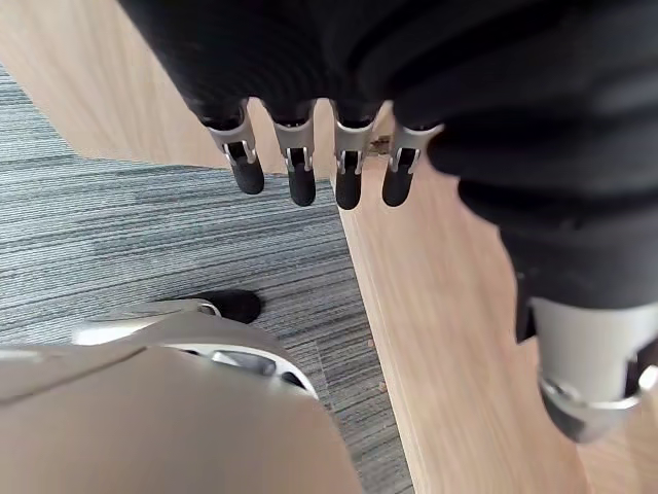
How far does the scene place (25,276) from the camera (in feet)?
1.529

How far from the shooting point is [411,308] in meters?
0.590

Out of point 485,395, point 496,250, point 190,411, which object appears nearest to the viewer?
point 190,411

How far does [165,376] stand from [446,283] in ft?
1.888

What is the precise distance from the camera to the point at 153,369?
4.55 inches

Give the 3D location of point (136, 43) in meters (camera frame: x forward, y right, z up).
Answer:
(0.287, -0.186, 0.193)

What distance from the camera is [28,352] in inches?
4.80

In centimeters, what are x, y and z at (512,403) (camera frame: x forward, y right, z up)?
(61.1, 33.8, -29.0)

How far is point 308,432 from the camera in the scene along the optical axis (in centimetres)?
12.0

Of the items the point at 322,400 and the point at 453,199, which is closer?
the point at 322,400

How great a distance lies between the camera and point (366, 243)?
0.587 m

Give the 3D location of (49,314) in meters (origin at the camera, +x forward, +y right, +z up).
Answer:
(0.466, -0.432, -0.089)

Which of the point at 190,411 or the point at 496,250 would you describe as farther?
the point at 496,250

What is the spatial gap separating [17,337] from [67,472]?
1.815ft

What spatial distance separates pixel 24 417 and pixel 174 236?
0.507 meters

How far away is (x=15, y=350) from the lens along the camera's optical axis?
0.413 feet

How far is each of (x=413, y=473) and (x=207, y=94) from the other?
69.7cm

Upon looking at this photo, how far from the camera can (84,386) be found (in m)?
0.098

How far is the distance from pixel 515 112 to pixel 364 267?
21.75 inches

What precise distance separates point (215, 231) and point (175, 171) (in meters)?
0.128

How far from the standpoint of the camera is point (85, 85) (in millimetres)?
332

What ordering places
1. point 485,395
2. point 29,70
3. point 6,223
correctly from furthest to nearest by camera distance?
point 485,395 → point 6,223 → point 29,70

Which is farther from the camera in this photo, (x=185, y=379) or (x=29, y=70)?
(x=29, y=70)
